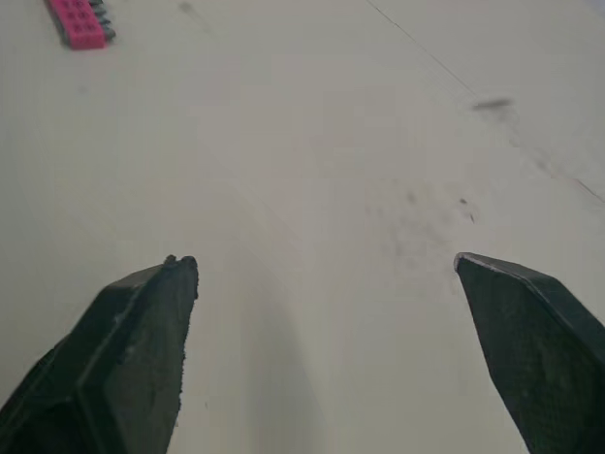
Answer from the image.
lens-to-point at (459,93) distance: 29.1 cm
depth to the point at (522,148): 28.7 cm
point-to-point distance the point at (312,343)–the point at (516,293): 9.7 cm
